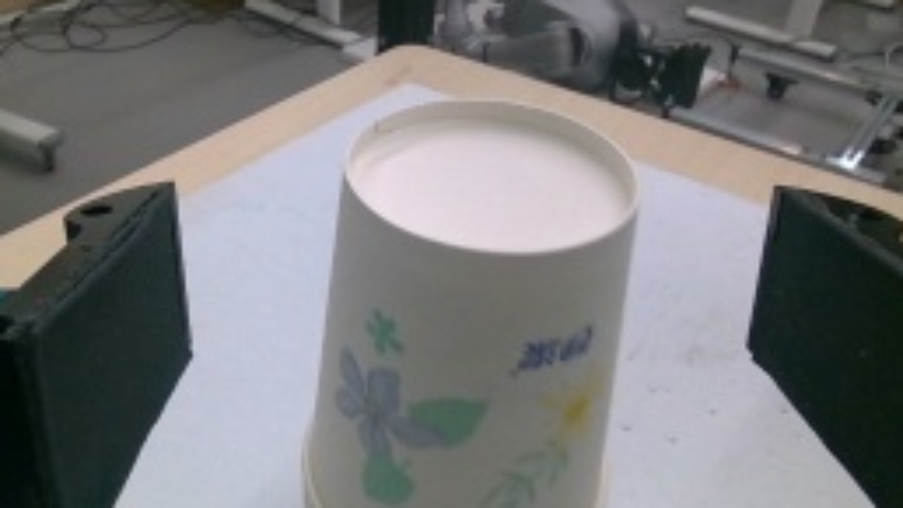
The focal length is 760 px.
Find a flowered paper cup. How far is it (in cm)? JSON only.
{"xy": [488, 194], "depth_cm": 14.0}
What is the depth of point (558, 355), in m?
0.129
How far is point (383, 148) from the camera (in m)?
0.150
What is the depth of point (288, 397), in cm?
33.1
